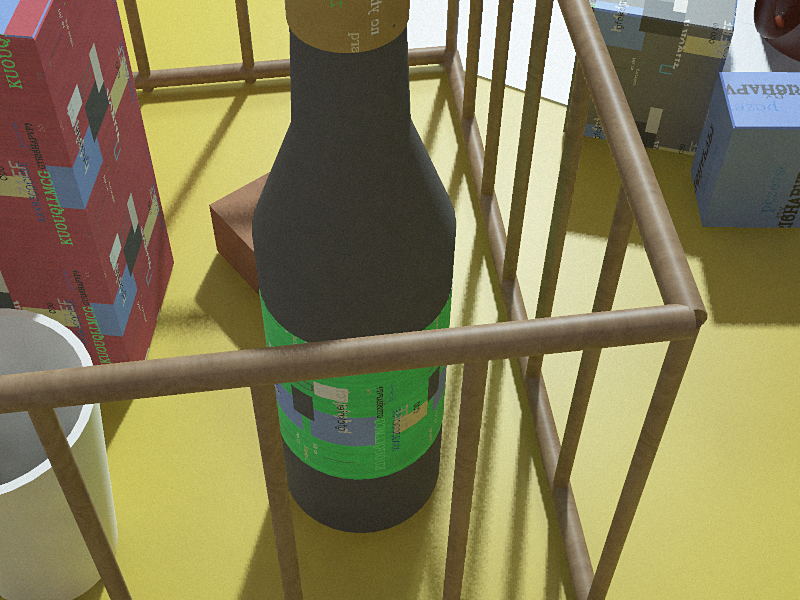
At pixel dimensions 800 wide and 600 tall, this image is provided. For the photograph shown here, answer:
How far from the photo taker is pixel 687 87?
1.727 feet

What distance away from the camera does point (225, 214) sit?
0.492 m

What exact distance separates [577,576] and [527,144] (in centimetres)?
15.7

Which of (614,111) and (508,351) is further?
(614,111)

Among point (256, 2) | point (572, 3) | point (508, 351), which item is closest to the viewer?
point (508, 351)

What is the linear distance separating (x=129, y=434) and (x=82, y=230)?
99mm

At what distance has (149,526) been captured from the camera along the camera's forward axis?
0.436 meters

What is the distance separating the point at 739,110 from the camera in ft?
1.597

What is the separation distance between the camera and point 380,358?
266mm

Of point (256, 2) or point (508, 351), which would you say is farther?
point (256, 2)

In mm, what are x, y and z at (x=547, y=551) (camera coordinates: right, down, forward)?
(54, 92, 431)

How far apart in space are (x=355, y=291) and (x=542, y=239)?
21.7 cm

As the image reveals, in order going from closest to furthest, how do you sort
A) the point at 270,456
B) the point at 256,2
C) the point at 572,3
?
1. the point at 270,456
2. the point at 572,3
3. the point at 256,2

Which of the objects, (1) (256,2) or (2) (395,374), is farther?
(1) (256,2)

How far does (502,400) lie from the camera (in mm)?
472

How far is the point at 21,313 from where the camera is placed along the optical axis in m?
0.375

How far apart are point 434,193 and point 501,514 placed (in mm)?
161

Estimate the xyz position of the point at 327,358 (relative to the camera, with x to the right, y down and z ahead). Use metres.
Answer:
(-0.016, 0.013, 0.265)

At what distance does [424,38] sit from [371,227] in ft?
1.042

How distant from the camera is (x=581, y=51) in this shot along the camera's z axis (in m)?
0.333

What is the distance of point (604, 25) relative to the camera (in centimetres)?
51.2

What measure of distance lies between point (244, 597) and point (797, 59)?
1.279 ft

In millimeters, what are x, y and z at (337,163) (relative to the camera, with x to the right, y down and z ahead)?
(-16, -35, 303)
